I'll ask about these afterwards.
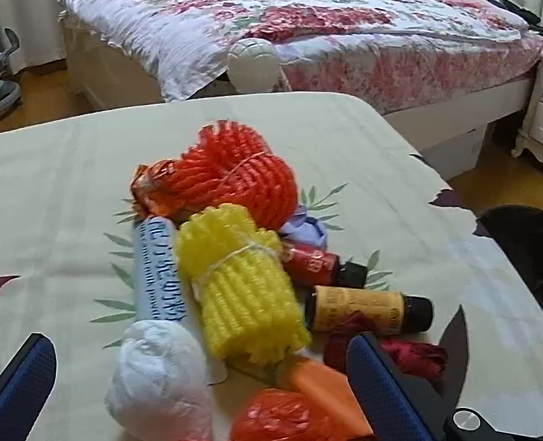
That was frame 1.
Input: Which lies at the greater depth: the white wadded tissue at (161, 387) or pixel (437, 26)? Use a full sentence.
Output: Measured from the camera, the farther of the white wadded tissue at (161, 387) and pixel (437, 26) is pixel (437, 26).
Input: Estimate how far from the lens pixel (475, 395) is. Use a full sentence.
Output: The distance from the camera to pixel (475, 395) is 0.183 metres.
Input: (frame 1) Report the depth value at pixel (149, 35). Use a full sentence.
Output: From the lens, pixel (149, 35) is about 0.804 metres away.
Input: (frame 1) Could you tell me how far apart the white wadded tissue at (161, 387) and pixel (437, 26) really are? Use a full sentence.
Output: Measured point to point, the white wadded tissue at (161, 387) and pixel (437, 26) are 1.212 metres apart.
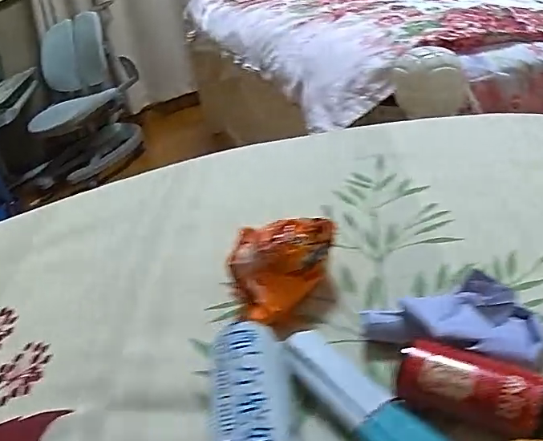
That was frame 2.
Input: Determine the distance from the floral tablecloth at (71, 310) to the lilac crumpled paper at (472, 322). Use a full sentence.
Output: Measured point to point, the floral tablecloth at (71, 310) and the lilac crumpled paper at (472, 322) are 0.218 metres apart.
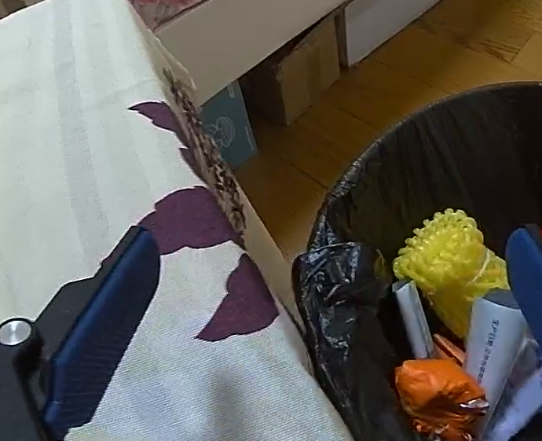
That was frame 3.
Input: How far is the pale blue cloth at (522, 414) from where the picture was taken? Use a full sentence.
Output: Measured from the camera, the pale blue cloth at (522, 414) is 0.213 metres away.
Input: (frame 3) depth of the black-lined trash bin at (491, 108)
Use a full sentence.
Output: The photo places the black-lined trash bin at (491, 108) at a depth of 0.272 metres.
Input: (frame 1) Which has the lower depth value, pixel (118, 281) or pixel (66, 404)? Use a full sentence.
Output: In the comparison between pixel (118, 281) and pixel (66, 404), the closer to the camera is pixel (66, 404).
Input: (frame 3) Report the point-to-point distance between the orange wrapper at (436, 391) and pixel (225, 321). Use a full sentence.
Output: The 3D distance between the orange wrapper at (436, 391) and pixel (225, 321) comes to 0.115 metres.
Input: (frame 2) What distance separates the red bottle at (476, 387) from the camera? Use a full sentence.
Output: The distance between the lens and the red bottle at (476, 387) is 0.140 metres.
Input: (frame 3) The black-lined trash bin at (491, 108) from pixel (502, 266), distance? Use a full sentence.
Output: The Euclidean distance from the black-lined trash bin at (491, 108) to pixel (502, 266) measures 0.099 metres.
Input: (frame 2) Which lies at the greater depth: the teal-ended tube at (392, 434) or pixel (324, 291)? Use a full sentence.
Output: Ranking the teal-ended tube at (392, 434) and pixel (324, 291) by depth, the farther comes out as pixel (324, 291).
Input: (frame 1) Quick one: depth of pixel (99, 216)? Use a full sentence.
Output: The distance from the camera to pixel (99, 216) comes out to 0.269 metres.
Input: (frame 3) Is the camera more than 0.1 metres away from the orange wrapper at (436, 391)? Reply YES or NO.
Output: YES.
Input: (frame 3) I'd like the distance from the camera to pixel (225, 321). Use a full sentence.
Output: Pixel (225, 321) sits 0.149 metres from the camera.
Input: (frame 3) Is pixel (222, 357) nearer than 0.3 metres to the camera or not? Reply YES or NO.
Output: YES.
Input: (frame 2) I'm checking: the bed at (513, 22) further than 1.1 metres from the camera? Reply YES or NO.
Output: NO.
